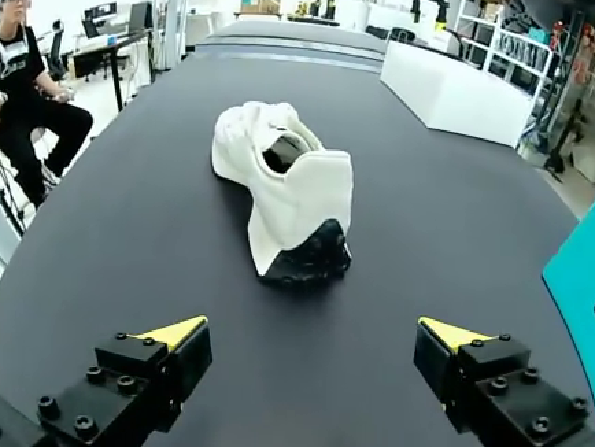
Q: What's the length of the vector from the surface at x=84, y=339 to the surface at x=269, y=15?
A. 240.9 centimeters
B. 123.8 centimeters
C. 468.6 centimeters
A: C.
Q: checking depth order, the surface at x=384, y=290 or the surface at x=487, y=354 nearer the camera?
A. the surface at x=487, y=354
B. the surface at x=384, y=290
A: A.
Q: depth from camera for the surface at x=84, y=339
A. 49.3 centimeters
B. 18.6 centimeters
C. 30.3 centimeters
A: B.
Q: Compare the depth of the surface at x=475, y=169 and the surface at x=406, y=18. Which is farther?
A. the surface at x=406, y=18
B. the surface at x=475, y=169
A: A.
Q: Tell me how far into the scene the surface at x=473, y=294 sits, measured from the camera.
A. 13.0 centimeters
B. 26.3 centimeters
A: B.
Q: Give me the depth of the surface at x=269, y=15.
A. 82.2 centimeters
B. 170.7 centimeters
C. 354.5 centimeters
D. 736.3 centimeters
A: C.
